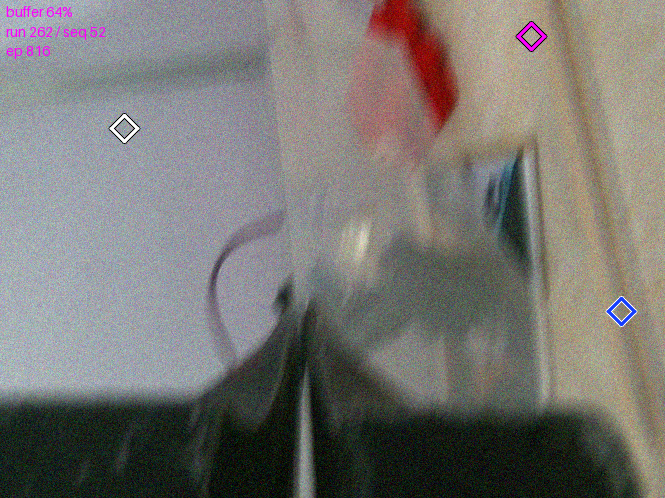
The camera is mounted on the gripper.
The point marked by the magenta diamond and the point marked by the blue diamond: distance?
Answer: Roughly 25.5 centimeters
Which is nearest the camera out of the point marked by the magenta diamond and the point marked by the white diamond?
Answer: The point marked by the magenta diamond
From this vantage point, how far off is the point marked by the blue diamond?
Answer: Roughly 36.1 centimeters
